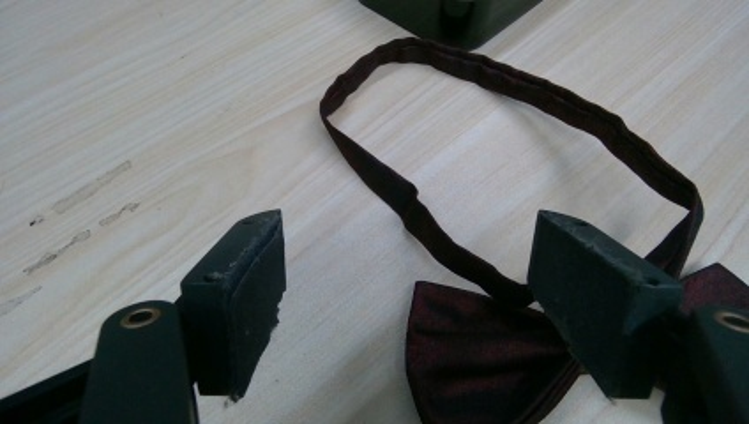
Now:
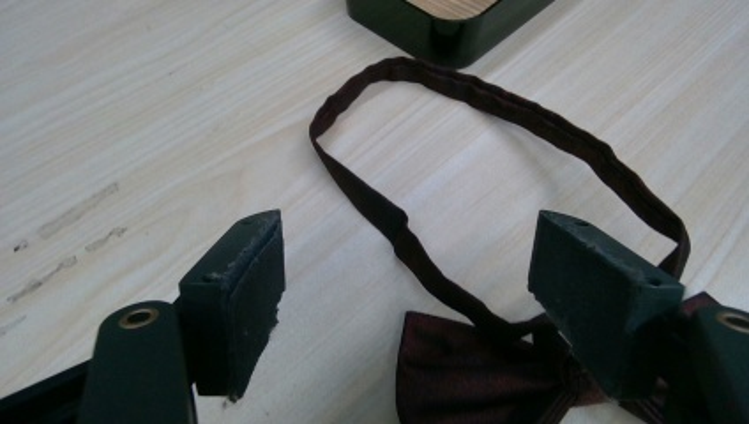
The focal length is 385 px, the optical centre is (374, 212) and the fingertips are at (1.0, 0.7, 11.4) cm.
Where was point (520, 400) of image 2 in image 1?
[530, 365]
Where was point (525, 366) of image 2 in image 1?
[535, 333]
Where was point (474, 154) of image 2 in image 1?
[483, 132]
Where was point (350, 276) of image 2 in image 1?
[359, 249]
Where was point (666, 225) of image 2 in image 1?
[679, 192]
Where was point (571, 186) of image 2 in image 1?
[581, 162]
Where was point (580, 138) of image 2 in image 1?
[591, 113]
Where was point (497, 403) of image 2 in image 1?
[507, 368]
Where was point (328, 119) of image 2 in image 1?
[337, 98]
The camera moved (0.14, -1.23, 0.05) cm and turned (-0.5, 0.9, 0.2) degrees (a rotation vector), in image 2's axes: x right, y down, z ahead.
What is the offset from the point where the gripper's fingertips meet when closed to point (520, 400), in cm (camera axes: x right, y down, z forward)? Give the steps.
Same point in image 1: (530, 365)
Lens distortion: small
Corrected for the turn = (530, 365) rotated by (0.5, -0.9, -0.2) degrees = (523, 360)
Shift in y = 360 - 400 = -40 px
Pixels from centre = 360 - 212 = 148 px
Depth = (focal length × move down - pixels from centre × move ahead) / shift = (385 × (-1.23) - 148 × 0.05) / (-40) = (-473.55 - 7.4) / (-40) = -480.95 / (-40) = 12.0 cm
Right of the camera = (x - centre x) × depth / focal length = (520 - 374) × 12.0 / 385 = 4.6 cm
Down from the camera = (y - centre y) × depth / focal length = (400 - 212) × 12.0 / 385 = 5.9 cm
Offset = (right, down, depth) - fingertips = (4.6, 5.9, 12.0) - (1.0, 0.7, 11.4) = (3.6, 5.2, 0.6) cm
Is that point where the fingertips would close? no
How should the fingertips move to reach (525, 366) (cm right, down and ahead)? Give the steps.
Same point in image 1: (535, 333)
Lens distortion: small
Corrected for the turn = (535, 333) rotated by (0.5, -0.9, -0.2) degrees = (528, 328)
Shift in y = 328 - 366 = -38 px
Pixels from centre = 328 - 212 = 116 px
Depth = (focal length × move down - pixels from centre × move ahead) / shift = (385 × (-1.23) - 116 × 0.05) / (-38) = (-473.55 - 5.8) / (-38) = -479.35 / (-38) = 12.6 cm
Right of the camera = (x - centre x) × depth / focal length = (525 - 374) × 12.6 / 385 = 4.9 cm
Down from the camera = (y - centre y) × depth / focal length = (366 - 212) × 12.6 / 385 = 5.0 cm
Offset = (right, down, depth) - fingertips = (4.9, 5.0, 12.6) - (1.0, 0.7, 11.4) = (3.9, 4.3, 1.2) cm
Is that point where the fingertips would close? no
